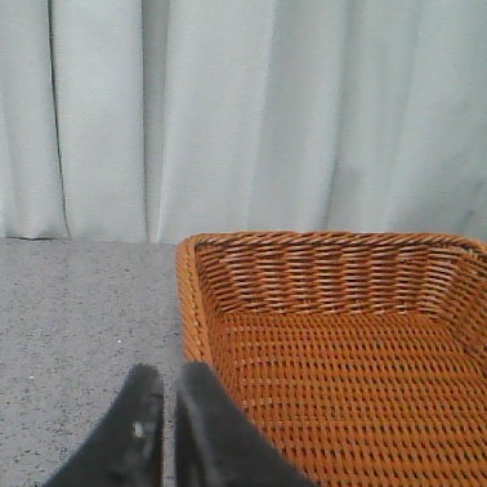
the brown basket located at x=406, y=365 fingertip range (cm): 35
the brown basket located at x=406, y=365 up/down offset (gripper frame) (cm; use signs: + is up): -14
